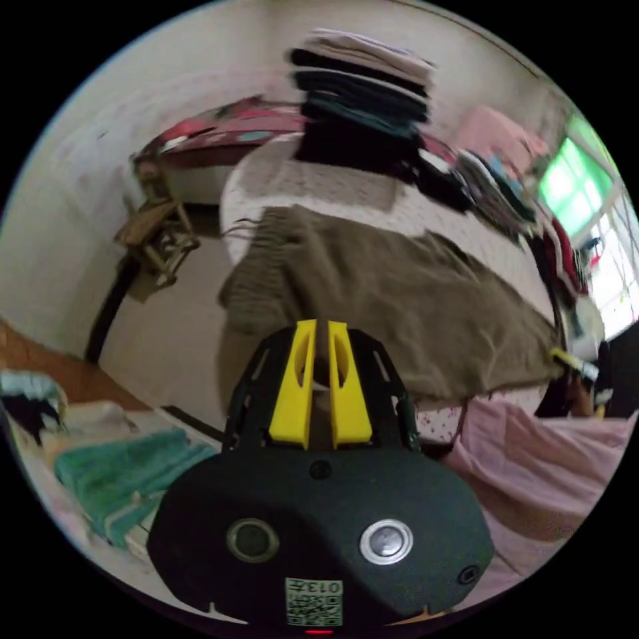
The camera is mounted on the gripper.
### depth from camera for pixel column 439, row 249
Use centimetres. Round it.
Its depth is about 44 cm.

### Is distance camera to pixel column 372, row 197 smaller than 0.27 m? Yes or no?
No

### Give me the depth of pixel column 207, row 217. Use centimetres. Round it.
The depth is 171 cm.

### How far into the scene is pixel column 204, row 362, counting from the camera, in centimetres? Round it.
129 cm or so.

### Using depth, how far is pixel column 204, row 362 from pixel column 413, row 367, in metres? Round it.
It's about 1.47 m.

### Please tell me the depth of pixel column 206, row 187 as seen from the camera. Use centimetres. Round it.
It's about 129 cm away.

